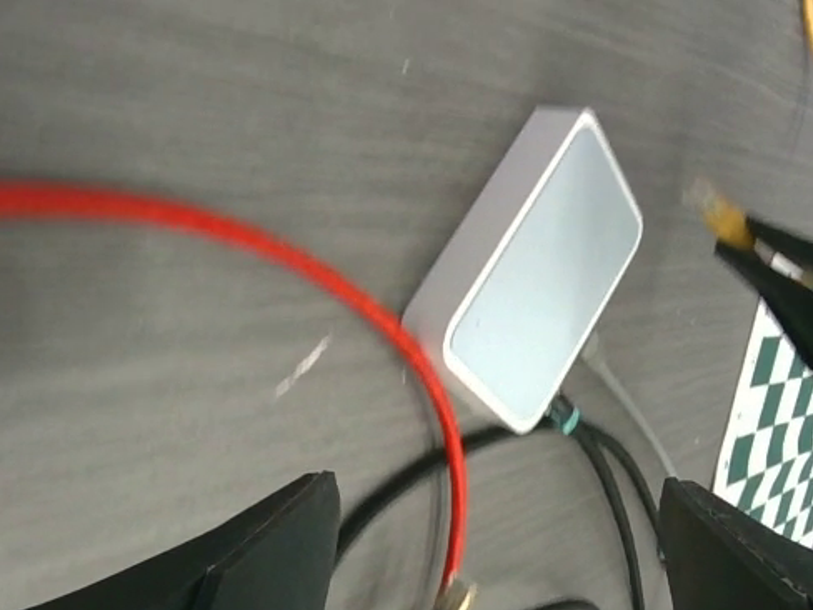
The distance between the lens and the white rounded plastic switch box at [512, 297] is 25.0 cm.
